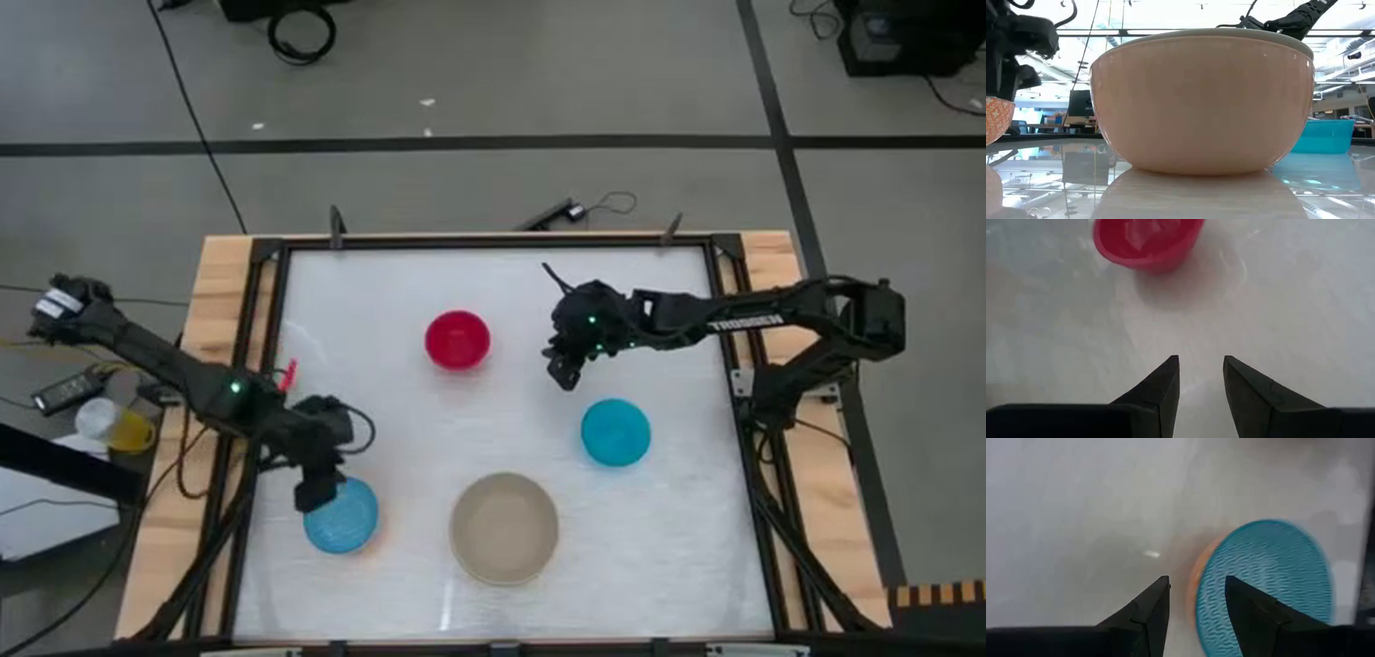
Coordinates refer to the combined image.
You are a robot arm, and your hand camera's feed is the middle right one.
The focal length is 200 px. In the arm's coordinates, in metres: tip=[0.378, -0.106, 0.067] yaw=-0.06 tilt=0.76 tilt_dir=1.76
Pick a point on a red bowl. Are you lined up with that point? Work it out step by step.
Red bowl: at (1147, 240)
Going straight down, the gripper lands at: (1212, 380)
Gap right in the image ≈ -0.069 m
Gap up in the image ≈ 0.166 m
Image right, in the arm's axes = (cos(yaw), sin(yaw)) = (cos(-0.06), sin(-0.06)) = (0.998, -0.060)
Image up, in the arm's axes = (-sin(yaw), cos(yaw)) = (0.060, 0.998)
Move = gap right * image right + gap up * image up = -0.069 * (0.998, -0.060) + 0.166 * (0.060, 0.998) = (-0.059, 0.170) m
Target = tip + move = (0.378, -0.106) + (-0.059, 0.170) = (0.319, 0.064) m
Distance to move = sqrt((-0.059)^2 + 0.170^2) = 0.180 m
Lined up (within 0.02 m)? 0.180 >= 0.02, so no
